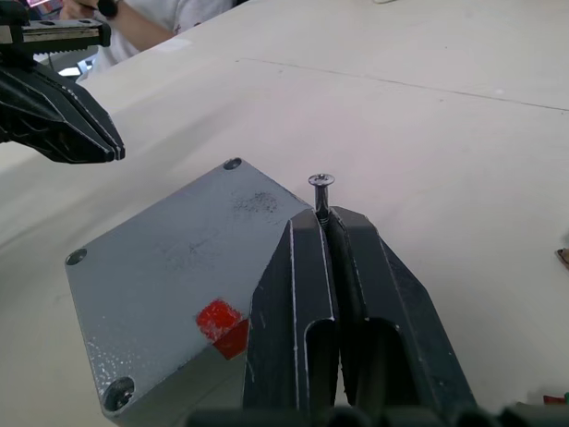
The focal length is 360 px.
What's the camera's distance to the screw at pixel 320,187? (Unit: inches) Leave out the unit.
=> 4.2
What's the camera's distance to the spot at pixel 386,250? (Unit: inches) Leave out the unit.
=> 2.9
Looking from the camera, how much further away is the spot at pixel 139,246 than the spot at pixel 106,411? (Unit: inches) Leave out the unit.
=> 1.8
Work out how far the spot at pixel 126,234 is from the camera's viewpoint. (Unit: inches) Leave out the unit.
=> 5.5
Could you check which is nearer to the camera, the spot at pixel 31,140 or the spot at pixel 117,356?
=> spot at pixel 117,356
